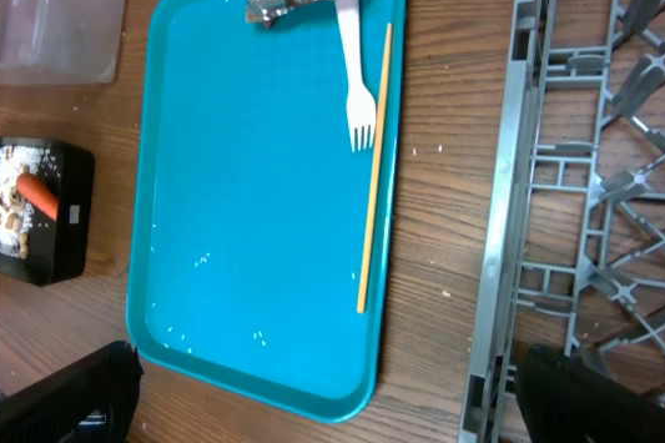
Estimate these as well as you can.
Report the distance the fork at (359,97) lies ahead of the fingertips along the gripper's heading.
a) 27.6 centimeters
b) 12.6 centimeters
a
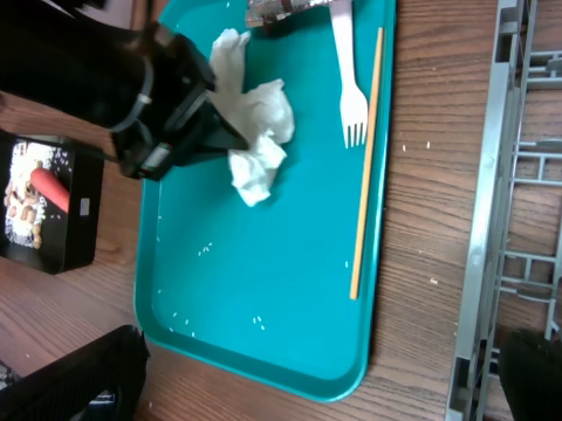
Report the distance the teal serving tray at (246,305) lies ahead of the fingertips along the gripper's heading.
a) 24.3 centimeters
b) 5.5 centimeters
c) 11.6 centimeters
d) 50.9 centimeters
a
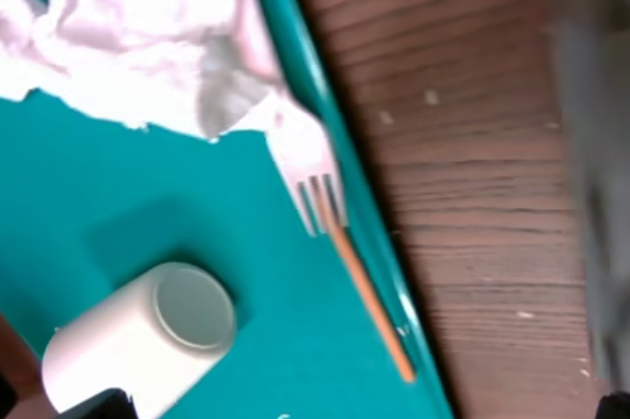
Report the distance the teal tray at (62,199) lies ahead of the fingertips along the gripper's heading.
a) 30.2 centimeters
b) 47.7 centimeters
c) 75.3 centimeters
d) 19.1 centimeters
d
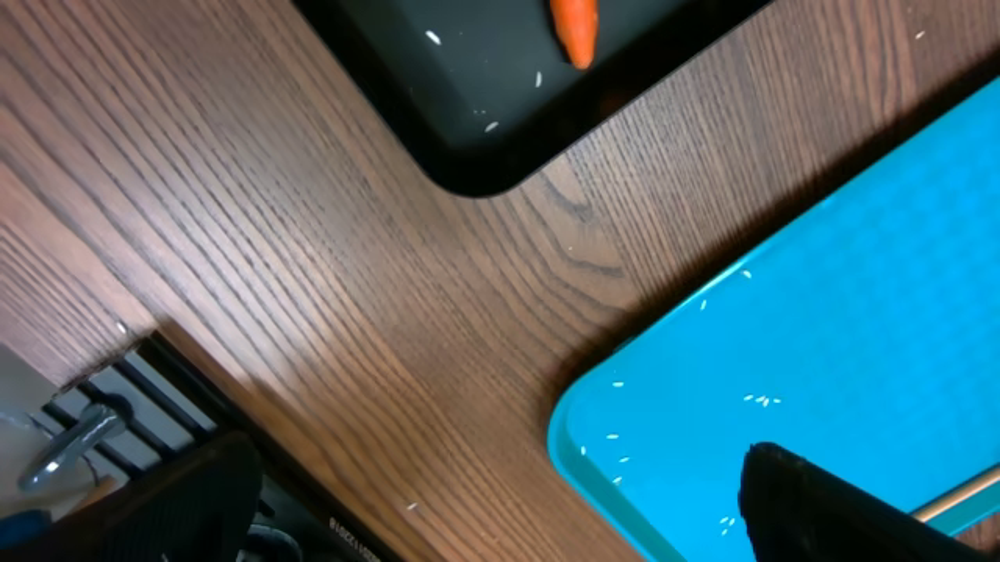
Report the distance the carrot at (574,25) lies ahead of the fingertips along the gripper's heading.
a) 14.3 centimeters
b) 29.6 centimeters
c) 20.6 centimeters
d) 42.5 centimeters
a
